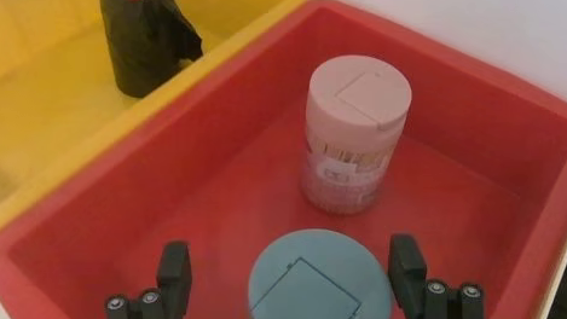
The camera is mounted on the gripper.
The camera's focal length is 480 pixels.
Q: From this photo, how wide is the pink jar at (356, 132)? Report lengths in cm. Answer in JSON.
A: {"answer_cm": 4.5}
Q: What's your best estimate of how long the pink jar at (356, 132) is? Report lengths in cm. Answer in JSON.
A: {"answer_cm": 8.9}
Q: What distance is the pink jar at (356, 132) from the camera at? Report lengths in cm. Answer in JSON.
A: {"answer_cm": 22.0}
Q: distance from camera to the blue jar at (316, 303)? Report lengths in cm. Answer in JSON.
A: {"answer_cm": 15.8}
